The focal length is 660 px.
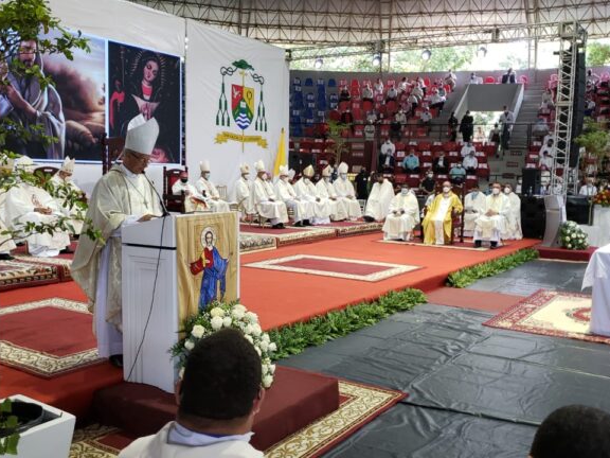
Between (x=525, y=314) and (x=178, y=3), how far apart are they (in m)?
18.8

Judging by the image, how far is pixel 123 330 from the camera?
364cm

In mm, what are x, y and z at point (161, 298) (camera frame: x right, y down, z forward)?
(-739, 358, 3419)

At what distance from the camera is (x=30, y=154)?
10.5 meters

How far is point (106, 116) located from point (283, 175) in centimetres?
379

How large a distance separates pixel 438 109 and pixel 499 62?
10.7 m

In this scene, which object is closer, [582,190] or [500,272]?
[500,272]

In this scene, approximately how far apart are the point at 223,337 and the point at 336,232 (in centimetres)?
1103

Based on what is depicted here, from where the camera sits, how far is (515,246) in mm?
11170

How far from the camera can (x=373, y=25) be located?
24188 millimetres

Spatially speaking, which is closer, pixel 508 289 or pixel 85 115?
pixel 508 289

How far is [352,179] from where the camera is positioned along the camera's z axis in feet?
57.2

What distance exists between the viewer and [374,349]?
505cm

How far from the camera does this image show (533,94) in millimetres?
21869

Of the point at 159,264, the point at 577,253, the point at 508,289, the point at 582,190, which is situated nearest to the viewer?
the point at 159,264

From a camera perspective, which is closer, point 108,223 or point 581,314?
point 108,223

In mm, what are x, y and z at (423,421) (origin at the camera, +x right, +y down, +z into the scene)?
(657, 1068, 3628)

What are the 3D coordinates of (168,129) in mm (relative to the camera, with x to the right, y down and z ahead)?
(-2716, -1979, 13235)

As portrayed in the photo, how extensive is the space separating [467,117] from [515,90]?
10.5ft

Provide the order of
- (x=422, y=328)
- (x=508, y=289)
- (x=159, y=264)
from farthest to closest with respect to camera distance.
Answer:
(x=508, y=289)
(x=422, y=328)
(x=159, y=264)

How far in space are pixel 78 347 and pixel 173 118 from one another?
9679 mm

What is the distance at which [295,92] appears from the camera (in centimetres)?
2376

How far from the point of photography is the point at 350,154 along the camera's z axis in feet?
70.4
